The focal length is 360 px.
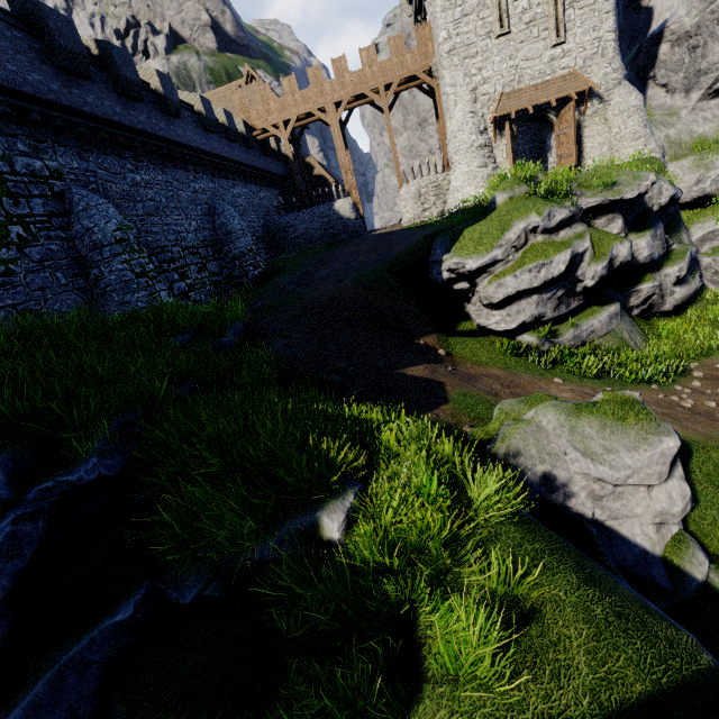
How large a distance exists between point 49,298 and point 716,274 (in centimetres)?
3192

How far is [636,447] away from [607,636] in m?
3.90

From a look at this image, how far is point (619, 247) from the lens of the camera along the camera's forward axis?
14.4 meters

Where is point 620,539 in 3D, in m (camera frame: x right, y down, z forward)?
(4.68, 3.23, 6.44)

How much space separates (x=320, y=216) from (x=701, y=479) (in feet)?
90.8

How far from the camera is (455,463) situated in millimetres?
5488

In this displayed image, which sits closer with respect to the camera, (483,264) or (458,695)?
(458,695)

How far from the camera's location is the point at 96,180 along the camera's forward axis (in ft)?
46.8

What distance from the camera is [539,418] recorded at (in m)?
7.23

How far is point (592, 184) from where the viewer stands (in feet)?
50.4

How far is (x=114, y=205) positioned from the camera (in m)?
14.9

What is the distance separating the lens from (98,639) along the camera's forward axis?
13.9 ft

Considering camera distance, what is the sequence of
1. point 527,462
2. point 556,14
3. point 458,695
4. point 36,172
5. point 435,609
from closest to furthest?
point 458,695
point 435,609
point 527,462
point 36,172
point 556,14

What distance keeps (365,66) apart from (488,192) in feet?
55.3

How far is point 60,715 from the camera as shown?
3.94 metres

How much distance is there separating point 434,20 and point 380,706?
104 ft

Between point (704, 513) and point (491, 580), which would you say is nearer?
point (491, 580)

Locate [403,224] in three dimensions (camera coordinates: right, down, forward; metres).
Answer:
(3.57, -10.90, 28.95)

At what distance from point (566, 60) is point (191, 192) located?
2388 centimetres

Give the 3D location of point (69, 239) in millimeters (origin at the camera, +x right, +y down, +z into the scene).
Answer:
(-10218, -4210, 12648)

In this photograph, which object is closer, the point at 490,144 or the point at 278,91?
the point at 490,144

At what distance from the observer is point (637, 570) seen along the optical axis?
6320 millimetres

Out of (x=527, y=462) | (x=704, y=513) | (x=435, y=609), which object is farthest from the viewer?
(x=704, y=513)
